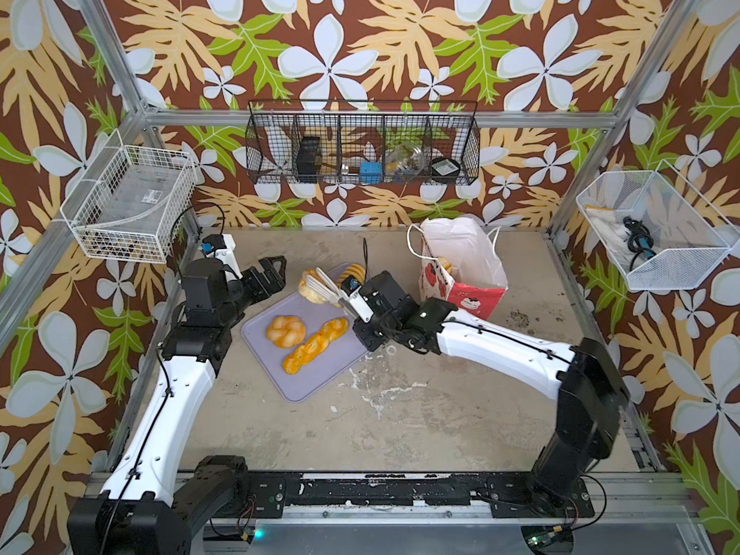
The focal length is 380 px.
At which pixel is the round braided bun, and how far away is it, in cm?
(284, 332), 96.3 cm
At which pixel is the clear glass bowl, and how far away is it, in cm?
(408, 164), 97.1 cm
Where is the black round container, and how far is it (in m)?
(444, 167), 0.975 m
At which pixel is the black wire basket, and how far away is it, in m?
(309, 143), 0.994 m
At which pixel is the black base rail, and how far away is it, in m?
(232, 493), 0.641 m
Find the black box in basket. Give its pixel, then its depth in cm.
(307, 156), 102.8 cm
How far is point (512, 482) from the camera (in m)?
0.766
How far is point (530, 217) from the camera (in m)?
1.247
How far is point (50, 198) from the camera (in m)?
0.676
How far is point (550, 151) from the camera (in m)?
1.061
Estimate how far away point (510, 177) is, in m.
1.130
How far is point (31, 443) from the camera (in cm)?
62.9
